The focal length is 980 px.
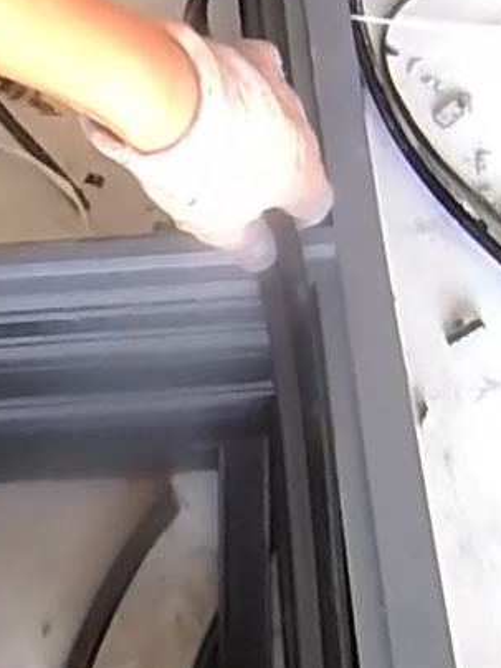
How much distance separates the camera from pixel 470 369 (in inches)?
28.53

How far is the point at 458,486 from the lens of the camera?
0.68 m

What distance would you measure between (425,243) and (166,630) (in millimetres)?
365

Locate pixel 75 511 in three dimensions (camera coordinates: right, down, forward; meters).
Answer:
(-0.116, 0.117, 0.661)

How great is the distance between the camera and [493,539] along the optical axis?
25.94 inches

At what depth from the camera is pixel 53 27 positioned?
1.091 ft

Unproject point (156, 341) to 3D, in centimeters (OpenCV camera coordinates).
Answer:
(-5.2, 0.4, 54.5)

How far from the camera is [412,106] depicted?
2.900 feet

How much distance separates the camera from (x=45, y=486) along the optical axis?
0.67 metres

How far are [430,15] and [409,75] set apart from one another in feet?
0.30

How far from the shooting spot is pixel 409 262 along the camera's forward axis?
0.78 m

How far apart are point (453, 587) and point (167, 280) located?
301 millimetres

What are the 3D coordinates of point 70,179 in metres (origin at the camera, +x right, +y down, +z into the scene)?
(-0.152, -0.132, 0.832)

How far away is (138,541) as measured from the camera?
2.133ft

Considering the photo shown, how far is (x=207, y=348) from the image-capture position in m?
0.55

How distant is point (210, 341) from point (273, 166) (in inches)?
5.94
